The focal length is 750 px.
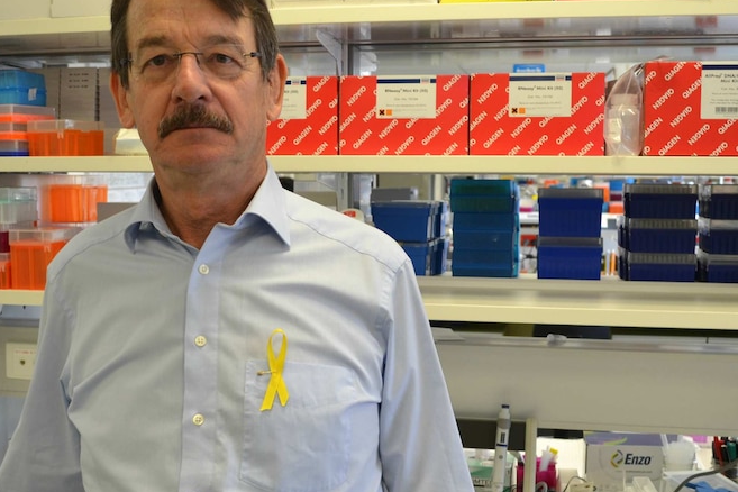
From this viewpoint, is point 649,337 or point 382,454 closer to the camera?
point 382,454

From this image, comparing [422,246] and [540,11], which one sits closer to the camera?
[540,11]

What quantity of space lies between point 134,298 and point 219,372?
169mm

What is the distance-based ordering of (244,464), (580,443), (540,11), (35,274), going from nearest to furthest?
(244,464) → (540,11) → (35,274) → (580,443)

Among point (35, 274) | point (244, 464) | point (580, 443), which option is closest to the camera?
point (244, 464)

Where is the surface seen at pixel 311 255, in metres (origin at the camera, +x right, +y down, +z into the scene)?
(-0.08, 0.01, 1.03)

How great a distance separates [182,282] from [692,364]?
1235mm

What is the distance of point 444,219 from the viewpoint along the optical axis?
201cm

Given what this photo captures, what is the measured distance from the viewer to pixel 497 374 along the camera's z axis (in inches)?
70.4

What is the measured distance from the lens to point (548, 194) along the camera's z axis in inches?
69.2

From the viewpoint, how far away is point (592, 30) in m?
1.77

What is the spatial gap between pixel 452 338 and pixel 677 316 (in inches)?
21.6

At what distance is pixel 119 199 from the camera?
388 centimetres

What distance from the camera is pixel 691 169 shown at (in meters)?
1.47

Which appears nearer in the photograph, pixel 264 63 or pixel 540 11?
pixel 264 63

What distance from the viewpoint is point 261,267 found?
1.02 m

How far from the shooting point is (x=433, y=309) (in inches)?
59.7

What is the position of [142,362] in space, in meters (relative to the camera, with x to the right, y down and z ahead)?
(-0.30, 0.16, 1.01)

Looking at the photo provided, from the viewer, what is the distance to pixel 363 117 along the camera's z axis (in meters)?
1.60

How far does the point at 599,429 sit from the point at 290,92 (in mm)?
1054

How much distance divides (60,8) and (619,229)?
1.41 m

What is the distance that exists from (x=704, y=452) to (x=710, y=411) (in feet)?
1.95

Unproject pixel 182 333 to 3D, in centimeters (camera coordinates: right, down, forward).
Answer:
(-25, 11, 99)
